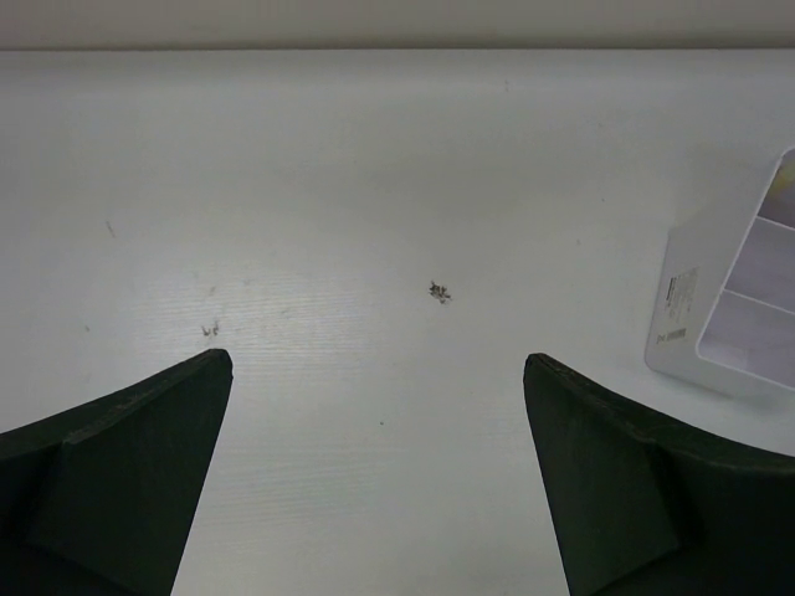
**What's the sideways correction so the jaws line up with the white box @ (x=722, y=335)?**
Measured sideways from the fingers, the position of the white box @ (x=722, y=335) is 294 millimetres right.

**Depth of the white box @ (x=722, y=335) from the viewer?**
By my estimate, the white box @ (x=722, y=335) is 422 millimetres from the camera.

